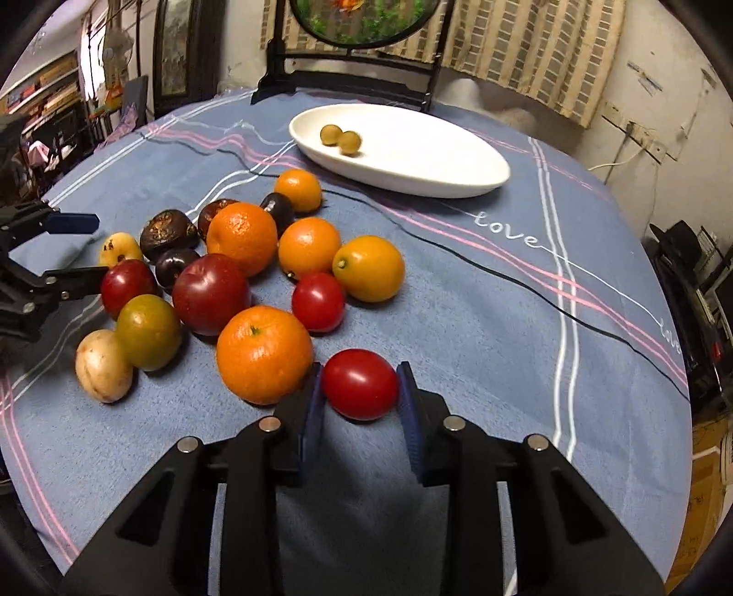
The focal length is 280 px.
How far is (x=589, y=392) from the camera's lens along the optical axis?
0.135 metres

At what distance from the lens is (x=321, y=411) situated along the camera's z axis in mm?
102

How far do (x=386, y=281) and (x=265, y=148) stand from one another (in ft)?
0.835

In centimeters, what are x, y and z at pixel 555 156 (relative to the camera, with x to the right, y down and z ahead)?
(39.2, -29.0, 41.7)

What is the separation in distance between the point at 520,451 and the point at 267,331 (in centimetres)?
10.0

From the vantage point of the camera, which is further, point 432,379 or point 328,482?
point 432,379

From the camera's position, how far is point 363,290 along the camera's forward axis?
0.480ft

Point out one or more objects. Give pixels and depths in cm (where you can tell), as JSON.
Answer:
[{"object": "white dish", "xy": [458, 177]}, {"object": "red tomato", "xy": [361, 384], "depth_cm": 10.1}]

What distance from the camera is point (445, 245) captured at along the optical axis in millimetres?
202

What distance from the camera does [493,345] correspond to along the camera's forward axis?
0.500ft

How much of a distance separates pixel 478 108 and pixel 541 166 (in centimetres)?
74.3

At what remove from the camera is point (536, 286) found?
185mm

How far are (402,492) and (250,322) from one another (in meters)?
0.099

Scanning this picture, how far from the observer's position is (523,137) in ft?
1.476

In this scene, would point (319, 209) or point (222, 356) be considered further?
point (319, 209)

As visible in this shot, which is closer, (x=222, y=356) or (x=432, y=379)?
(x=222, y=356)

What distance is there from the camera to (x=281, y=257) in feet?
0.509

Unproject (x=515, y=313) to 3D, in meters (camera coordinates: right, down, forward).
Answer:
(0.101, 0.010, 0.168)
